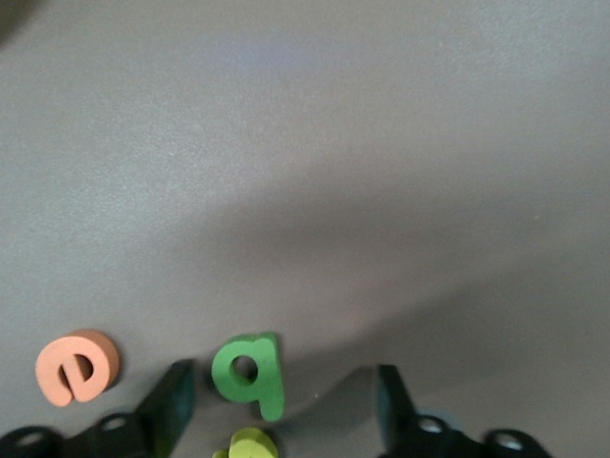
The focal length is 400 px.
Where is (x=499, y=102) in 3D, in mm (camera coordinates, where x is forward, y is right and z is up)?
(152, 76, 49)

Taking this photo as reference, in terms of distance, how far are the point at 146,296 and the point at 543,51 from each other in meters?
0.180

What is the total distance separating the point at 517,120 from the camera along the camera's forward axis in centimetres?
15.3

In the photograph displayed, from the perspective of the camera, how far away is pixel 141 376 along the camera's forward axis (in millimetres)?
152

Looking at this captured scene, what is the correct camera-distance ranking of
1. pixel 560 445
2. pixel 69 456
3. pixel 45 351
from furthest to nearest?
pixel 560 445, pixel 45 351, pixel 69 456

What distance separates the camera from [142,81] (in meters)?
0.145

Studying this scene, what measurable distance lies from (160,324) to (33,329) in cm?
4.7

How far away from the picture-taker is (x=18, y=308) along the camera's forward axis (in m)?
0.147

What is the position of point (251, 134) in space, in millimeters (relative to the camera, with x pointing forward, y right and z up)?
(148, -20, 35)

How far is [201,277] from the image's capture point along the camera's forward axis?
0.494ft

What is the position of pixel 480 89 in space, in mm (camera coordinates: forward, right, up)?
(152, 68, 54)

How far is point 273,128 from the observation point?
0.149 meters

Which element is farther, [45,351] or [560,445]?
[560,445]

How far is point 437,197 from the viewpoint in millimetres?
154

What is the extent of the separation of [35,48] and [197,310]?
0.361 ft

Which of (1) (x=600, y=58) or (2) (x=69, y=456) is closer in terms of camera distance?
(2) (x=69, y=456)

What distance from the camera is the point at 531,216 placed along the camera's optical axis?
156 mm

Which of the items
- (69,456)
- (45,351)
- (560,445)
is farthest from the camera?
(560,445)

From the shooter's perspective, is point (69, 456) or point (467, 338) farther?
point (467, 338)

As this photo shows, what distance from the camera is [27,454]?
9.7 cm

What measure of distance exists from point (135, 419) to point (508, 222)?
0.489ft

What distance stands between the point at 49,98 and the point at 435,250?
0.505 feet

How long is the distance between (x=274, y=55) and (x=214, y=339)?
0.110m
